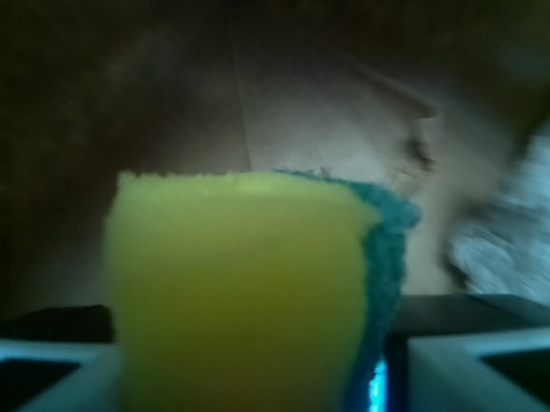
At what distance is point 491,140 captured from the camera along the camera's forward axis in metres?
0.097

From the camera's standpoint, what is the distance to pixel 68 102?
0.097 meters

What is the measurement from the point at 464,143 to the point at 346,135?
0.122 feet

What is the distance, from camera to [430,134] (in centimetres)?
9.8

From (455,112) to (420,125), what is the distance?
0.53 inches

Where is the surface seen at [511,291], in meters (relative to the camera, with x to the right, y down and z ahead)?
(0.060, 0.022, 0.076)

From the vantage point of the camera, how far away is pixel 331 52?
10.2 cm

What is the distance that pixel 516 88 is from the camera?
0.094 m

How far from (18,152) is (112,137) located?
0.099 feet

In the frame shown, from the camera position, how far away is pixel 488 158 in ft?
0.317

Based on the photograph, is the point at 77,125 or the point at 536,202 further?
the point at 77,125

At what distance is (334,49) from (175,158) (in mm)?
63

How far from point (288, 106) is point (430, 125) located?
45 millimetres

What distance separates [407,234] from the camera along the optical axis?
9.5cm

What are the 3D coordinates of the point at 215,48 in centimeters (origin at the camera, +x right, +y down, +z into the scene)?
(-2.0, -5.3, 10.5)

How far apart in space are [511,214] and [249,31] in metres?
0.095

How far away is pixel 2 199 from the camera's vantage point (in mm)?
94

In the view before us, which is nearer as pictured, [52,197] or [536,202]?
[536,202]

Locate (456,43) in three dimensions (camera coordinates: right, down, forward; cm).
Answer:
(5.7, -5.1, 9.5)

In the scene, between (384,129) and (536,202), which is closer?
(536,202)

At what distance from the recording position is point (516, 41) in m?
0.087
